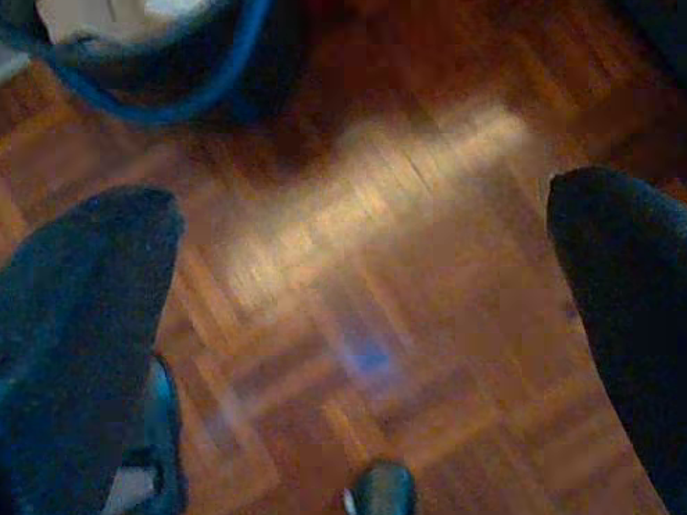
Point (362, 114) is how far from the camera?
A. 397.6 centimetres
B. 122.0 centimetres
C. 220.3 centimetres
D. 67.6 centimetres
D. 67.6 centimetres
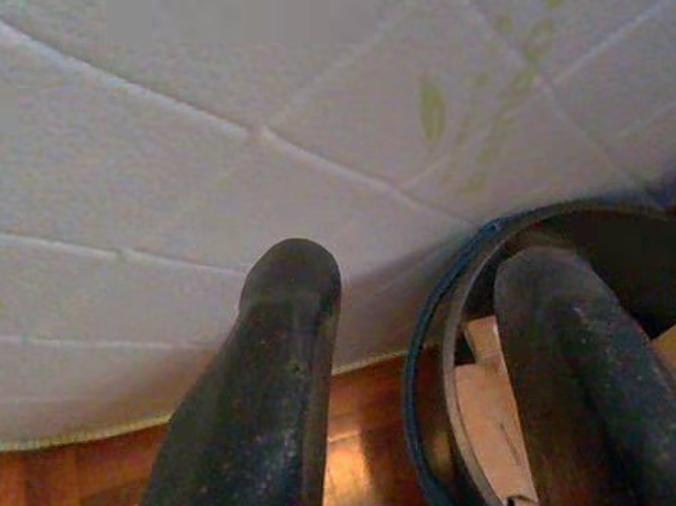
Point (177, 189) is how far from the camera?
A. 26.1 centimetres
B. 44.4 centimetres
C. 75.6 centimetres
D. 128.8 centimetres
A. 26.1 centimetres
